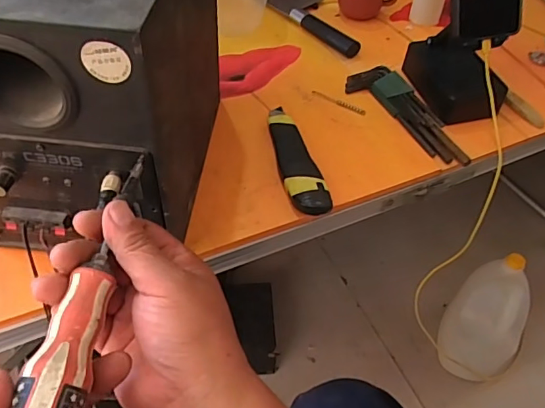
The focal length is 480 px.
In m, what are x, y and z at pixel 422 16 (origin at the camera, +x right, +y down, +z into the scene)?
(0.213, -0.268, 0.689)

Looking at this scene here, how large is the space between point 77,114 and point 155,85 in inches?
2.12

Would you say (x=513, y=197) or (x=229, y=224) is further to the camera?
(x=513, y=197)

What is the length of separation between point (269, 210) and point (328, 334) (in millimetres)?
565

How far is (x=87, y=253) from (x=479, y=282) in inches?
29.54

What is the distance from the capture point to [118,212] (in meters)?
0.28

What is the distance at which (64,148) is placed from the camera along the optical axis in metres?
0.33

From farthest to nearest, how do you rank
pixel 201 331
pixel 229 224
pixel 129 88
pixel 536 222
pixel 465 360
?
pixel 536 222 > pixel 465 360 > pixel 229 224 > pixel 129 88 > pixel 201 331

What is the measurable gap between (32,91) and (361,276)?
84.8 cm

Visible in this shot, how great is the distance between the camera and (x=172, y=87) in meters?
0.34

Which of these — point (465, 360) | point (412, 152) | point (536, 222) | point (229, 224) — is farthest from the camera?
point (536, 222)

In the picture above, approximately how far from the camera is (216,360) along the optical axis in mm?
258

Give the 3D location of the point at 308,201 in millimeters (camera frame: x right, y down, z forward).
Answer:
(35, -3, 467)

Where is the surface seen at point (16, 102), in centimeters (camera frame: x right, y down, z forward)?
(-16.7, -6.6, 31.5)

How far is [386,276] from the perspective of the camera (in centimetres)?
102.4

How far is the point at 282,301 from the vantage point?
103.1 centimetres

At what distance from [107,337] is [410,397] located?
719mm

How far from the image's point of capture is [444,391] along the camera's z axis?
916mm

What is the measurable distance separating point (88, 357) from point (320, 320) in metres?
0.78

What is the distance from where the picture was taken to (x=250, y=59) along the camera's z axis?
24.75 inches

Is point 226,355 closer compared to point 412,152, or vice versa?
point 226,355

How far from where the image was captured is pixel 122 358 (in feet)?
0.85

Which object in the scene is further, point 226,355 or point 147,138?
point 147,138
